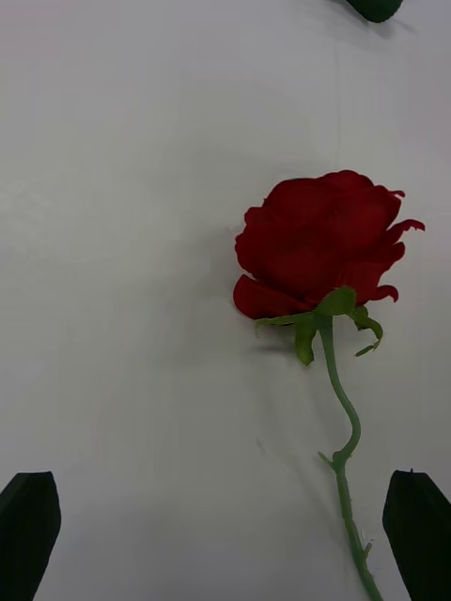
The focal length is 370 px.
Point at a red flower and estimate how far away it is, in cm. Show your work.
Position in the image: (298, 245)
Endpoints: (317, 178), (333, 290)
Size in pixels = sqrt((333 - 317)**2 + (290 - 178)**2) = 113 px
Actual size ~ 5.0 cm
Distance = focal length * actual size / size in pixels = 370 * 5.0 / 113 = 16.4 cm
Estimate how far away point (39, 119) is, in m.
0.19
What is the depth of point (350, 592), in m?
0.20
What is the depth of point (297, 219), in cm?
16.5
